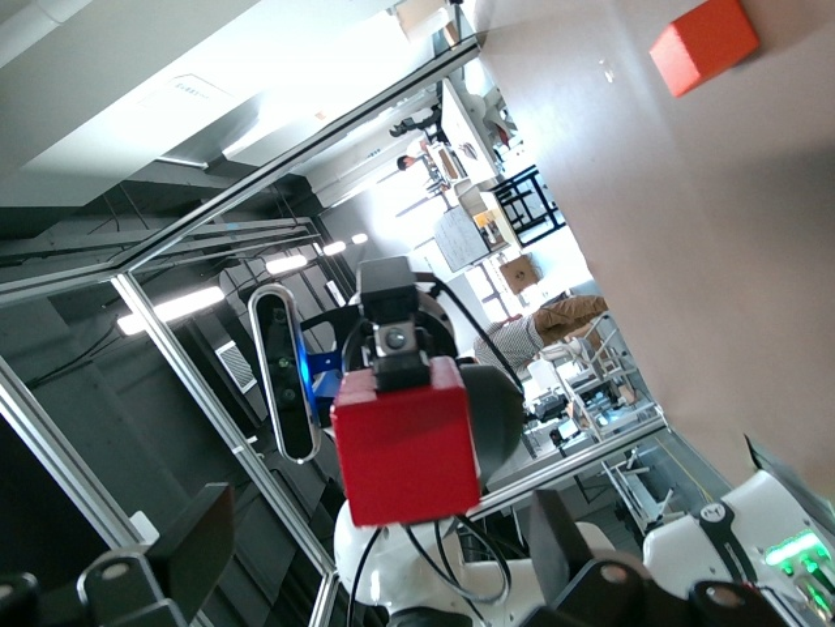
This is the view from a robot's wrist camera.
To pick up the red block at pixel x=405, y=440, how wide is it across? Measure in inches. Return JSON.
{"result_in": 2.1}
